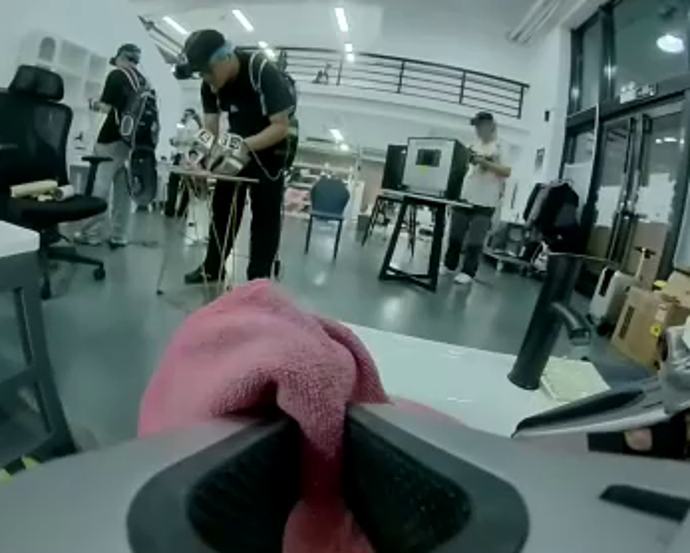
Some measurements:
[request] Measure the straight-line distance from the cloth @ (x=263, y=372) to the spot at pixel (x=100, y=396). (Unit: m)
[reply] 1.061 meters or so.
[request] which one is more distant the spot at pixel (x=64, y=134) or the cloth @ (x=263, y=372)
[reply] The spot at pixel (x=64, y=134) lies farther out.
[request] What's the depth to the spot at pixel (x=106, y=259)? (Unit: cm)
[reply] It's 169.9 centimeters away.
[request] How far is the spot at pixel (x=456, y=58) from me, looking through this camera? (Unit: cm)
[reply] The camera is 525.3 centimeters from the spot at pixel (x=456, y=58).
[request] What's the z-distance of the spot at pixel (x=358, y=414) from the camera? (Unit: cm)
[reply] 9.4 centimeters from the camera.
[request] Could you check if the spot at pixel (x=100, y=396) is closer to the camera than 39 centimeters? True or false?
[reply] false
